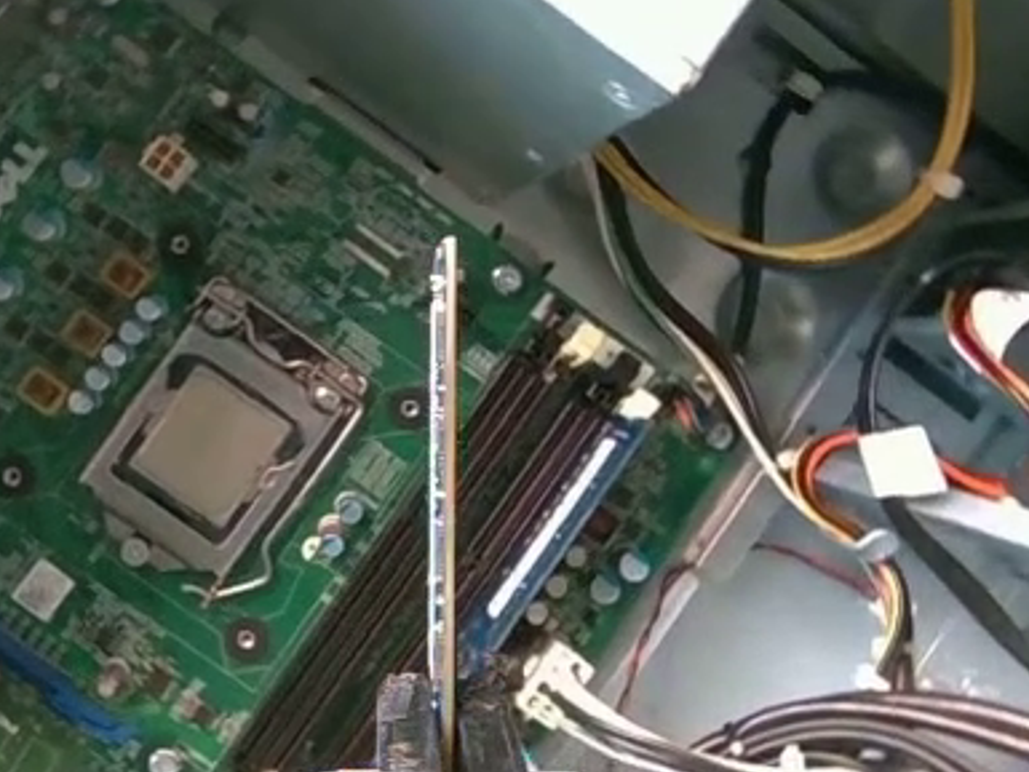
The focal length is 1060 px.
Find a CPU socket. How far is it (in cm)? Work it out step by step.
Pixel: (236, 423)
Edge pixels: (152, 547), (296, 332)
Apparent size = √((296 − 152)² + (547 − 332)²) = 259 px
Physical size ≈ 6.7 cm
Depth = focal length × physical size ÷ apparent size = 1060 × 6.7 ÷ 259 = 27.4 cm
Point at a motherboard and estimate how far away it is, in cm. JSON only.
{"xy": [41, 498], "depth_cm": 27.8}
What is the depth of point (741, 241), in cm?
25.3
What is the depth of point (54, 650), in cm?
27.8
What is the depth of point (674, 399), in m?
0.282
